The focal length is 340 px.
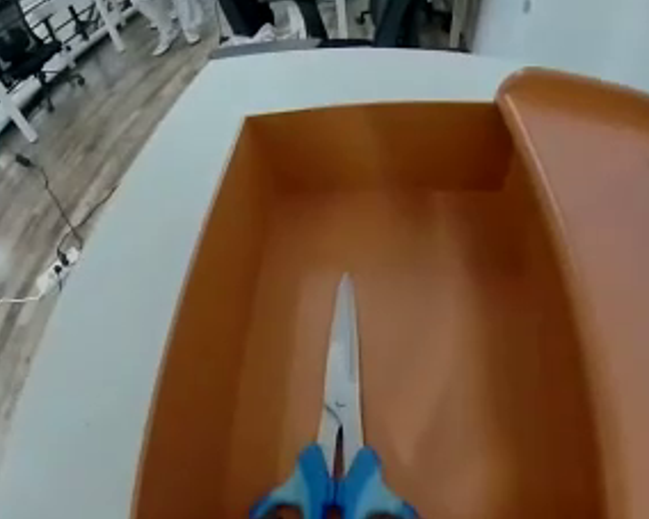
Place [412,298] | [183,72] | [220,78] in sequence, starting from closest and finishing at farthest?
[412,298] < [220,78] < [183,72]

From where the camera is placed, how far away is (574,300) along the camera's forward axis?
3.18 inches

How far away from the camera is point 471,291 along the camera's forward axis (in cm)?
15.7

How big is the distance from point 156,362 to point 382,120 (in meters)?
0.16

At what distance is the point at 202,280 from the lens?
5.22 inches

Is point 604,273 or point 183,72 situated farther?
point 183,72

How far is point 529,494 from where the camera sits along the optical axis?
100 millimetres

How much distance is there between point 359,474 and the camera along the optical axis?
0.10m

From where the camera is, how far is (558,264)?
0.09m

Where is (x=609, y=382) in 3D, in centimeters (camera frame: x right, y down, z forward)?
(6.9, 2.6, 6.5)

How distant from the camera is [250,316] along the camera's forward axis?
0.17 metres

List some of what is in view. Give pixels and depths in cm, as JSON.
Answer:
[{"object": "blue scissors", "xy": [337, 458], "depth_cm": 11.6}, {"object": "orange box", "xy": [524, 346], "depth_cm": 13.6}]

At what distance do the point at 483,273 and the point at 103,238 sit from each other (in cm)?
24.4

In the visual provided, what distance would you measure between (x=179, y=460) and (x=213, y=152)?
22.6cm

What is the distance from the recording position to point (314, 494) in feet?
0.33

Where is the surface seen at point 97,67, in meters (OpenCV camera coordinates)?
(-2.104, -1.920, 2.937)

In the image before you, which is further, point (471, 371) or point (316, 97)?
point (316, 97)

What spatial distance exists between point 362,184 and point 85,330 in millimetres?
183
